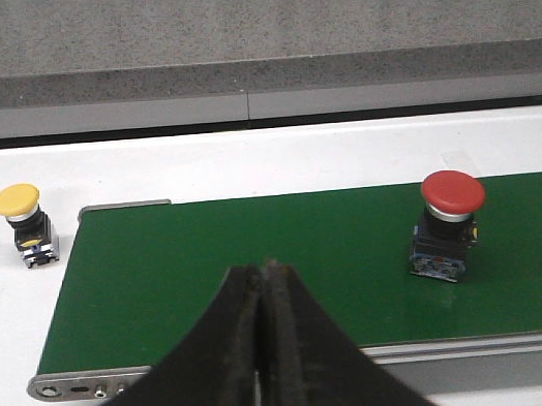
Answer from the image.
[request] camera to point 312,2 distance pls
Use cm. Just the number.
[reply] 65.8
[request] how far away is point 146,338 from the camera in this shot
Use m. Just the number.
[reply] 0.341
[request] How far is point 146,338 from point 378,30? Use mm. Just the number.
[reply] 439
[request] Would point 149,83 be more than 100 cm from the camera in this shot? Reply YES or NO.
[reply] NO.
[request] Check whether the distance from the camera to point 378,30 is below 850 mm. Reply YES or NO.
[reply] YES.
